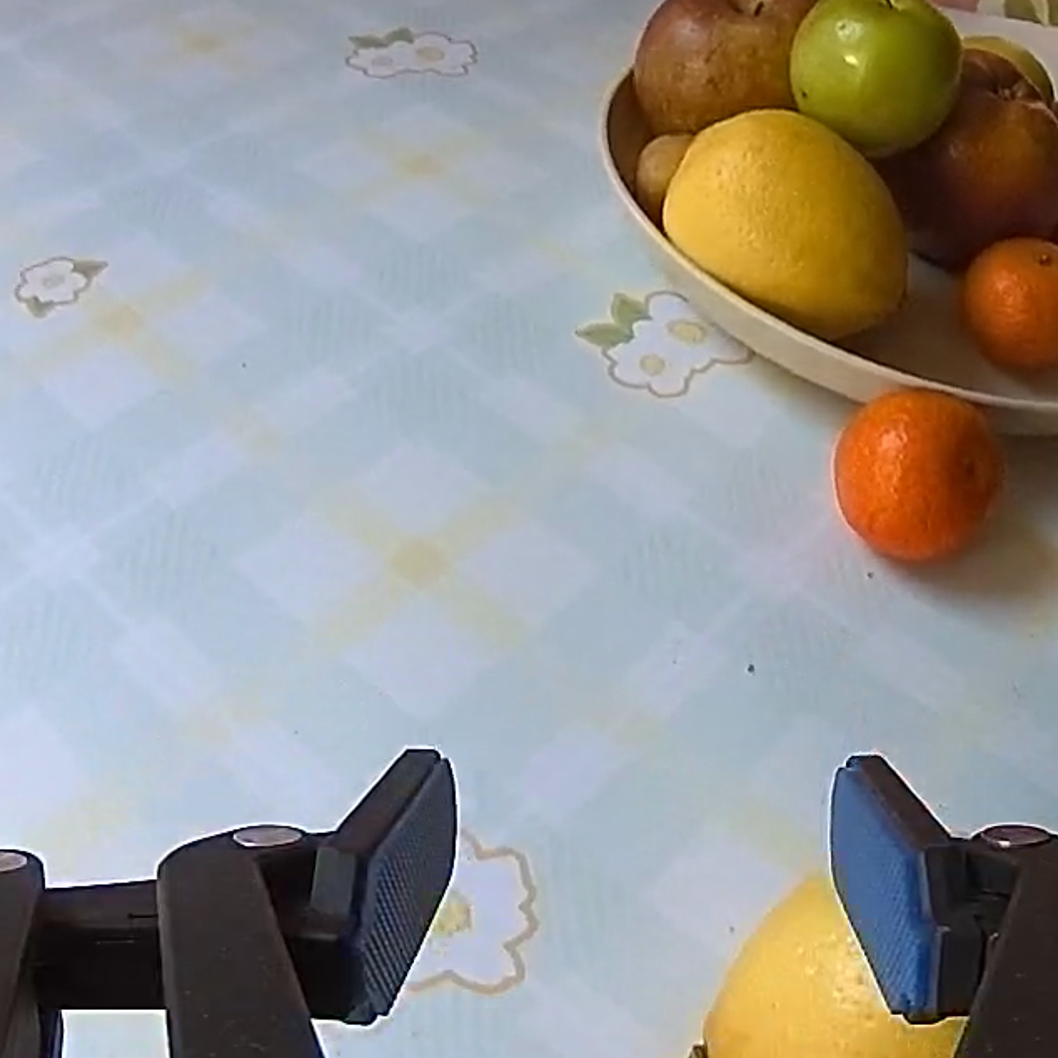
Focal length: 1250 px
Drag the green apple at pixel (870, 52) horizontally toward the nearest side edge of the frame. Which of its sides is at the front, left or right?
right
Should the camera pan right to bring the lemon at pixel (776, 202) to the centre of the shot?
yes
